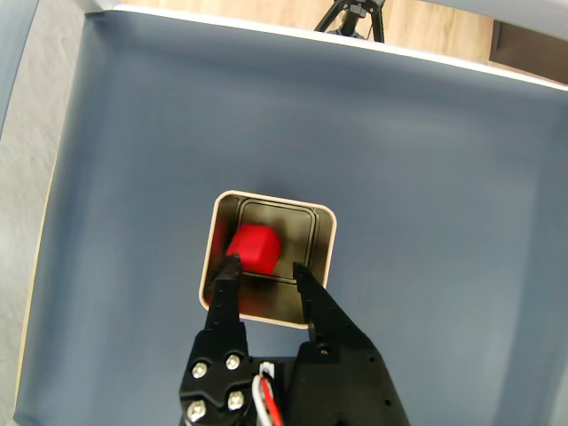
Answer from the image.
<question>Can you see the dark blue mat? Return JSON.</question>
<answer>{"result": true}</answer>
